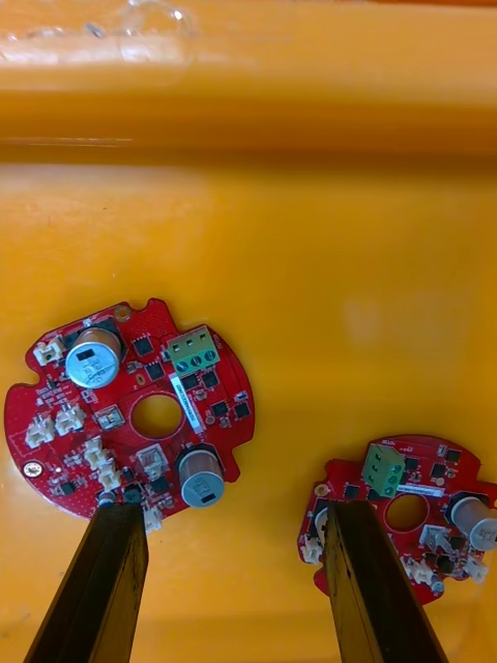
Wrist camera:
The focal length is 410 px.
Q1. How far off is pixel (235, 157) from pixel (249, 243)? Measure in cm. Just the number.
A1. 2.8

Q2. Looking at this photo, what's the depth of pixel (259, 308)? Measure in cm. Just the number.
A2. 15.0

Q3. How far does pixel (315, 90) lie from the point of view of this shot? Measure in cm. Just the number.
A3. 6.9

